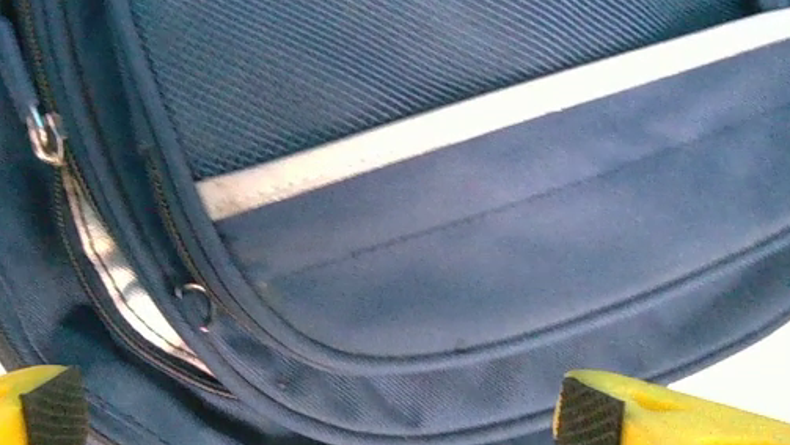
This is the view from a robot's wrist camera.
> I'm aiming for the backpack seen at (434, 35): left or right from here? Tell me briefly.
Right, as far as I can tell.
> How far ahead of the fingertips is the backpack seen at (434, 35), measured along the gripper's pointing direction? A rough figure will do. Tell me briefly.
4 in ahead.
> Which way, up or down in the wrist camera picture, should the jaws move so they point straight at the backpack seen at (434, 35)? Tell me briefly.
Up in the wrist-cam view.
